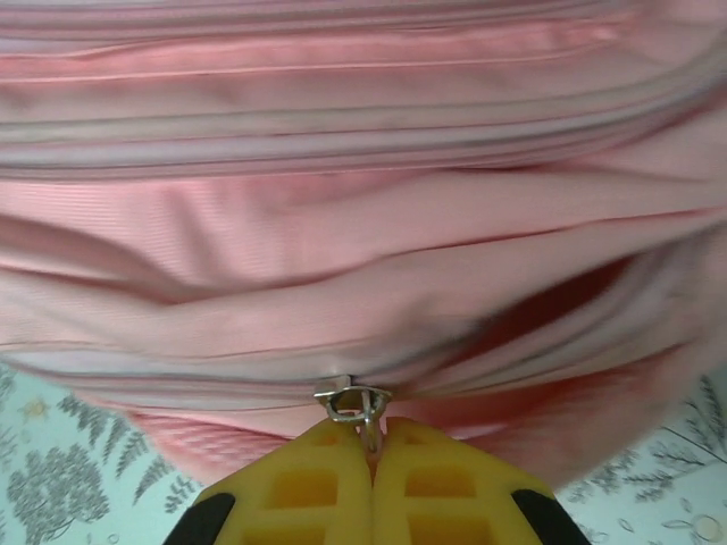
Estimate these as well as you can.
Input: I want to know how far the spot at pixel (352,419) is from the camera. (in mm) Digits only.
Output: 84
Input: Hey, which is nearer the camera, the spot at pixel (314,436) or the spot at pixel (678,480)?
Output: spot at pixel (314,436)
Input: Give me the range from the camera to the spot at pixel (152,504). (in mm) Digits only.
Output: 236
Input: How far apart are the spot at pixel (152,504) and the spot at pixel (352,419) in real space, point to point? (in mm) Digits only.
Output: 212
Input: Give me the depth of the spot at pixel (19,402). (in mm) Digits only.
Output: 279
